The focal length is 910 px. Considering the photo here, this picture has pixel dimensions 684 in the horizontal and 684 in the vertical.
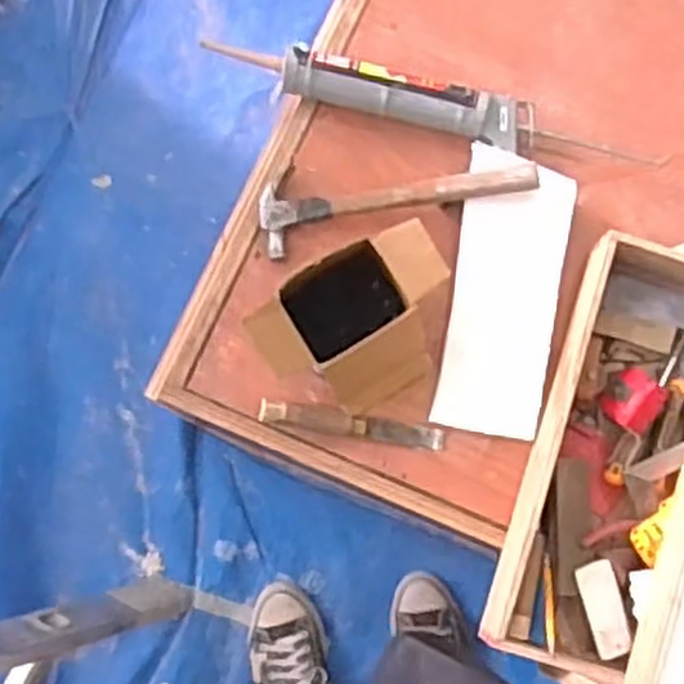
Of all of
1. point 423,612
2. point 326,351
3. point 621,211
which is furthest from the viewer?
point 423,612

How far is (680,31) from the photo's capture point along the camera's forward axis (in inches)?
43.47

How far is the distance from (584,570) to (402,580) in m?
0.392

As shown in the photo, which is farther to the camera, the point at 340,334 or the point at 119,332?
the point at 119,332

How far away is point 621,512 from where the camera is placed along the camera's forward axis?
98.8 centimetres

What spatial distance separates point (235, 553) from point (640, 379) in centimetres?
64.6

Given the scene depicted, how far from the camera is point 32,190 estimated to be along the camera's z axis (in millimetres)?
1367

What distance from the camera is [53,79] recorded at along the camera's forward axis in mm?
1401

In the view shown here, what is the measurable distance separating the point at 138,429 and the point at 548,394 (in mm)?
616

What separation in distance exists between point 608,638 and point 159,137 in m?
0.944

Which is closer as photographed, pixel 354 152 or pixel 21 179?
pixel 354 152

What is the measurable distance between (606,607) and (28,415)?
82.6cm

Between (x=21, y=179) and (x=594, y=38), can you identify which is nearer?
(x=594, y=38)

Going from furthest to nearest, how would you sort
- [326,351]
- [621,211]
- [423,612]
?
[423,612], [621,211], [326,351]

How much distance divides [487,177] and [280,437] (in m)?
0.367

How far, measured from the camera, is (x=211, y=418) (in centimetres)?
102.6

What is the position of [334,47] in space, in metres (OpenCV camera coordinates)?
(-0.006, -0.336, 1.080)

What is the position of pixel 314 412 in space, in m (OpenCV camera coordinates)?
(-0.029, 0.079, 1.008)

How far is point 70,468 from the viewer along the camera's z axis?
1.335 meters

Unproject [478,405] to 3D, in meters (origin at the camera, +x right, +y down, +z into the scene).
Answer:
(0.156, 0.072, 1.027)

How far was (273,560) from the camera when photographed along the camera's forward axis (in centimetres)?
132.3

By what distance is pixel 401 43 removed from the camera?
1083mm

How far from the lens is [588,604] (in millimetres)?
951
